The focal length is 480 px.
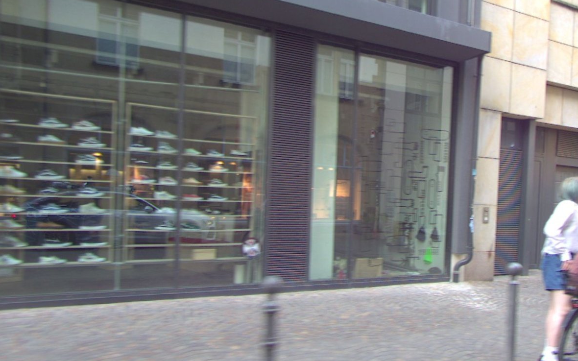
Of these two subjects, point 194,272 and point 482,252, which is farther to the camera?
point 482,252

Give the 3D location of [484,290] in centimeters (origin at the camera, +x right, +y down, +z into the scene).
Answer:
(319, 172, 753)

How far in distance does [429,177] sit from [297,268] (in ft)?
10.8

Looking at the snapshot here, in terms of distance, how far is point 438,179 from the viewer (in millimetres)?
8776

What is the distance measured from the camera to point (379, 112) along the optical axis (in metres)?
10.6

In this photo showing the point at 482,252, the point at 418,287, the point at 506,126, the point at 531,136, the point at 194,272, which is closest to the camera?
the point at 194,272

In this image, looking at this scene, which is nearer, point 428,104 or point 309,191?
point 309,191

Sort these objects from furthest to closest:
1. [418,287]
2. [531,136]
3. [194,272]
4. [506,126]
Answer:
[531,136]
[506,126]
[418,287]
[194,272]

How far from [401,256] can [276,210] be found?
3585 millimetres

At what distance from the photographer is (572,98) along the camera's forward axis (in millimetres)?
10173

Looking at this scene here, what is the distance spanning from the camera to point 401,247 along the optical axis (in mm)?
9691

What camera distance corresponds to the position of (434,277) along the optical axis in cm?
825

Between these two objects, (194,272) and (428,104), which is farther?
(428,104)

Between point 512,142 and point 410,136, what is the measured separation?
2.17 metres

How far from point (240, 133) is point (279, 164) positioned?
1220 millimetres

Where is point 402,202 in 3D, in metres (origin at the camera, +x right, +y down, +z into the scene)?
(2.35, 0.42, 9.74)

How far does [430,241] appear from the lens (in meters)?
8.88

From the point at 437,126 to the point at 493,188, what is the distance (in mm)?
1566

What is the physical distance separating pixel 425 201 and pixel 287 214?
318 centimetres

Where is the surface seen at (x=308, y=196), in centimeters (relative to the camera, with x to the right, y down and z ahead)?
(33, 25, 779)

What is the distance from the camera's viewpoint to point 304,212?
24.1 ft

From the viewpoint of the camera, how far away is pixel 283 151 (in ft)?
23.6

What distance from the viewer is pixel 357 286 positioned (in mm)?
7461
